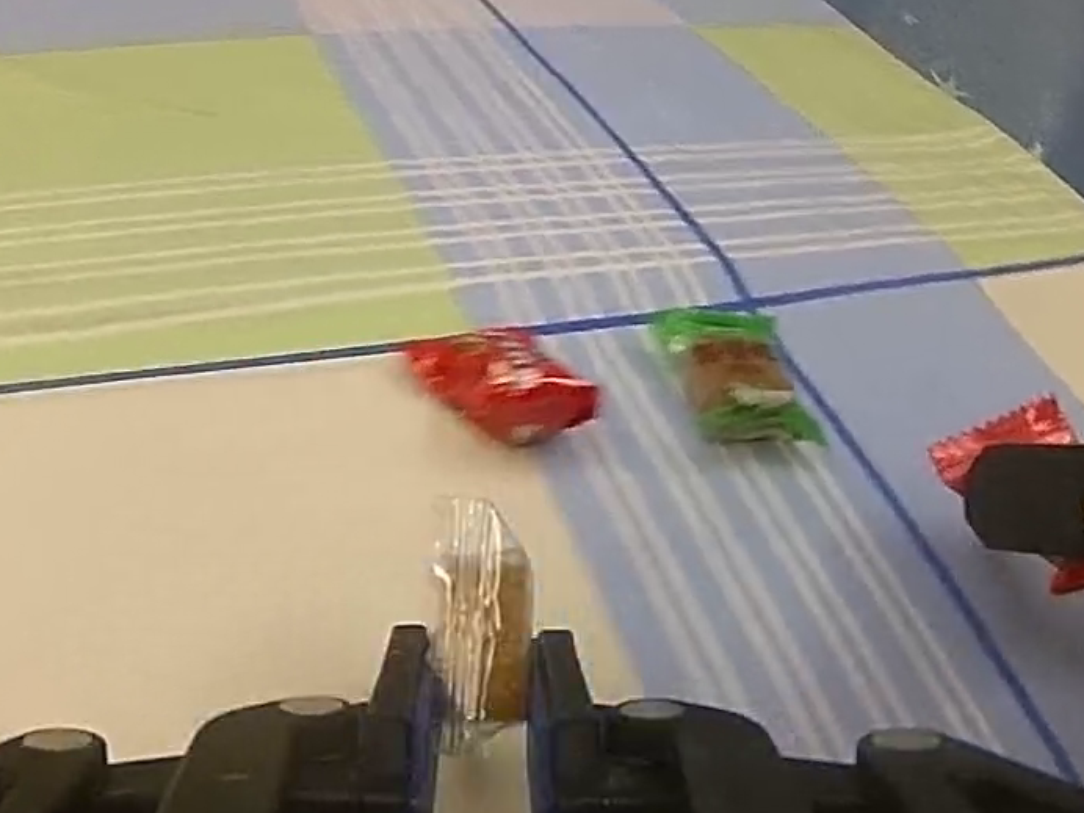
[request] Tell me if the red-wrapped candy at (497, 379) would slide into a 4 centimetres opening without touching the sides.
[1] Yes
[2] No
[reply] 1
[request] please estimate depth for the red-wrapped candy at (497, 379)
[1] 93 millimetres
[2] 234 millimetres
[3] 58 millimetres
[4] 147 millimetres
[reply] 2
